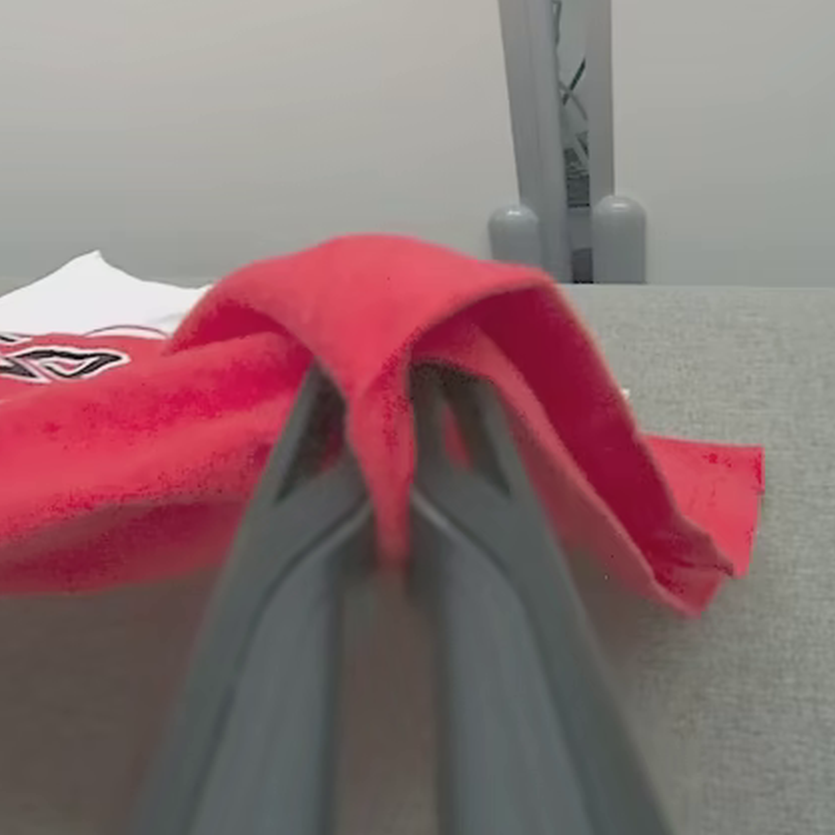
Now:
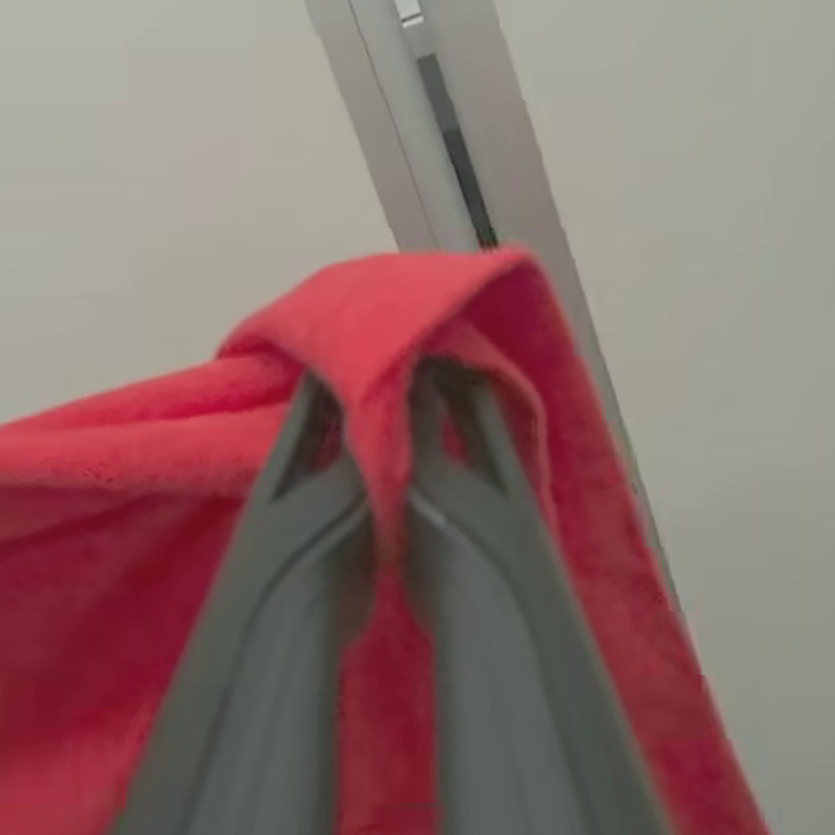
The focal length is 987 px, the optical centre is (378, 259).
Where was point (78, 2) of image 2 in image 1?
out of view
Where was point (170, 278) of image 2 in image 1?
out of view
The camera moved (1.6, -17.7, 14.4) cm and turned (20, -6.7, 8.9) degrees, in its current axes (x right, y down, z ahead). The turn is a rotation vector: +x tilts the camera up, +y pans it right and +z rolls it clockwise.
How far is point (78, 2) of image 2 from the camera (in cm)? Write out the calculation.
In image 1: out of view, so can't triangulate
Estimated depth ~ 46.4 cm
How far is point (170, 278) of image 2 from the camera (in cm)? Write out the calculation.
In image 1: out of view, so can't triangulate
Estimated depth ~ 49.9 cm
